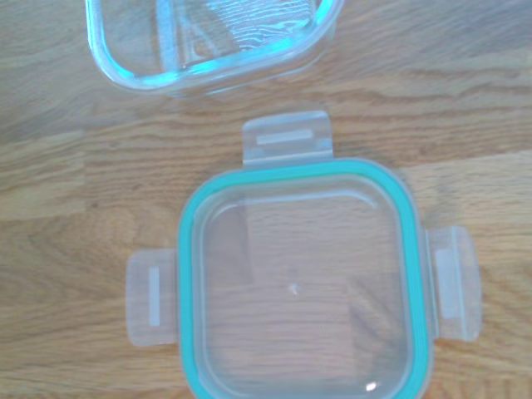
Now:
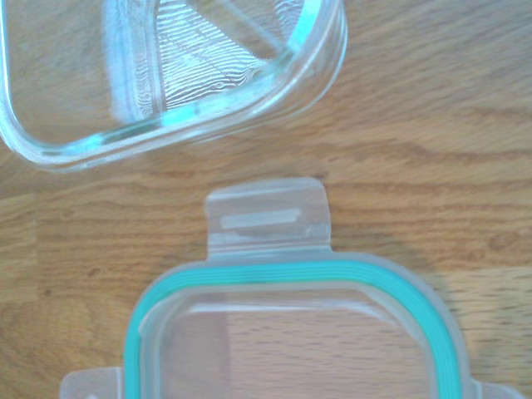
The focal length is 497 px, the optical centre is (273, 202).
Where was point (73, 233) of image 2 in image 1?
[118, 159]
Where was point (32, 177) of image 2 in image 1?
[80, 118]
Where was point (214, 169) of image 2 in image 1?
[236, 110]
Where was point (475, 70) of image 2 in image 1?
[412, 47]
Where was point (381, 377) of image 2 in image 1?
[354, 237]
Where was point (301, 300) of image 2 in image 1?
[300, 194]
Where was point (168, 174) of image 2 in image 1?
[199, 114]
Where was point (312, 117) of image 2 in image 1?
[308, 75]
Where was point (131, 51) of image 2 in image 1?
[170, 26]
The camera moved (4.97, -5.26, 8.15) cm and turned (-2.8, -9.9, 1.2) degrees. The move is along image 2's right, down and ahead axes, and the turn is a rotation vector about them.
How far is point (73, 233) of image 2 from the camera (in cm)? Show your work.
Same point in image 1: (118, 159)
Lens distortion: small
With the camera's turn undone = (118, 159) rotated by (2.8, 9.9, -1.2) degrees = (207, 139)
Shift in x = 207 - 73 = 134 px
Pixels from centre = 207 - 273 = -66 px
Depth = (focal length * move right - pixels from centre * move ahead) / shift = (497 * 4.97 - (-66) * 8.15) / 134 = (2470.09 - (-537.9)) / 134 = 3007.99 / 134 = 22.4 cm
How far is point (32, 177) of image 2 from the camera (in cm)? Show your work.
Same point in image 1: (80, 118)
Lens distortion: small
With the camera's turn undone = (80, 118) rotated by (2.8, 9.9, -1.2) degrees = (170, 101)
Shift in x = 170 - 32 = 138 px
Pixels from centre = 170 - 273 = -103 px
Depth = (focal length * move right - pixels from centre * move ahead) / shift = (497 * 4.97 - (-103) * 8.15) / 138 = (2470.09 - (-839.45)) / 138 = 3309.54 / 138 = 24.0 cm
